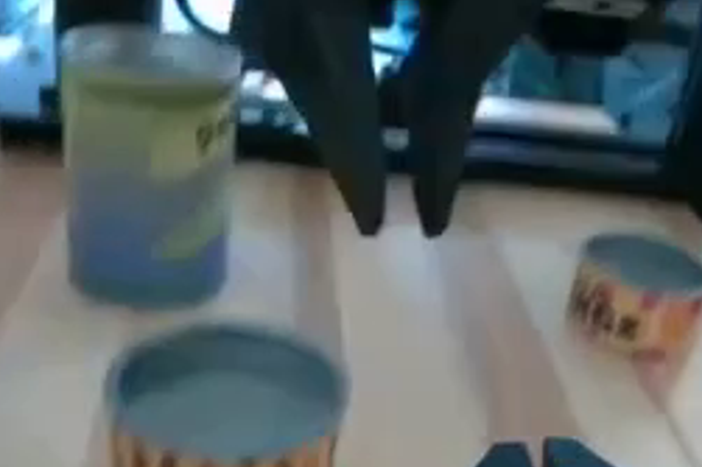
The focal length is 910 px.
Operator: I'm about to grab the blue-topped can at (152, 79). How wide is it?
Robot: 6 cm
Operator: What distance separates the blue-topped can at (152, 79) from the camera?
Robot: 33 cm
